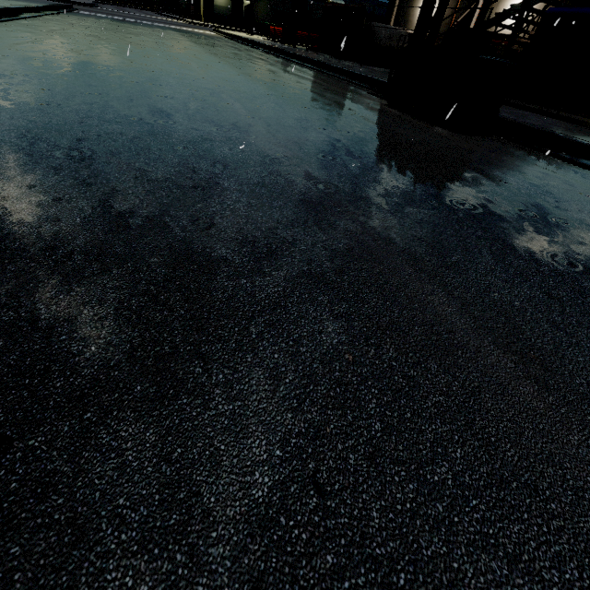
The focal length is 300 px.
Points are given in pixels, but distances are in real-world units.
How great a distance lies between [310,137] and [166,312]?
360cm

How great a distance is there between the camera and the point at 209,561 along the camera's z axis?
0.77 m

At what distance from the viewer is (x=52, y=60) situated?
5820mm

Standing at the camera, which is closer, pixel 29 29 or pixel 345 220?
pixel 345 220

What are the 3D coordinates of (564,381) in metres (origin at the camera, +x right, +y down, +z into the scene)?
(1.28, 0.41, 1.40)

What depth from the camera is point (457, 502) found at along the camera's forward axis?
95 cm

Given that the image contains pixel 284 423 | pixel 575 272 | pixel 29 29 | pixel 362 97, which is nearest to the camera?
pixel 284 423

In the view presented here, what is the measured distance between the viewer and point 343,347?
4.49ft

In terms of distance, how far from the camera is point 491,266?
2104 millimetres

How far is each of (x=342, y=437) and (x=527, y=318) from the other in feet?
4.61

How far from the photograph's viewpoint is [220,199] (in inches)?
91.3

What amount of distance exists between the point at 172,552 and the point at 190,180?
247 centimetres

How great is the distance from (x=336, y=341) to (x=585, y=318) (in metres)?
1.62

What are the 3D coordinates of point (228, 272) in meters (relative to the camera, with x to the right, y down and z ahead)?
(-0.38, -0.13, 1.66)

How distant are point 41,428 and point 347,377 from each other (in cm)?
108

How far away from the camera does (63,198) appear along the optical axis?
2012mm

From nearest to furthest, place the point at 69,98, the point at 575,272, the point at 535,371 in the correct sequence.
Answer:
the point at 535,371
the point at 575,272
the point at 69,98

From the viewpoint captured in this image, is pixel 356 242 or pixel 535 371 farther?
pixel 356 242

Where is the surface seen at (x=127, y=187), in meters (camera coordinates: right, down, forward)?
(-1.28, -0.82, 2.26)

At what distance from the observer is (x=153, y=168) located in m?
2.59

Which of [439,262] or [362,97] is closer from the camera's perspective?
[439,262]

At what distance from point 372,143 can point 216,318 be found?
403 centimetres

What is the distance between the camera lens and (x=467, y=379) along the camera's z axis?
1.33 metres
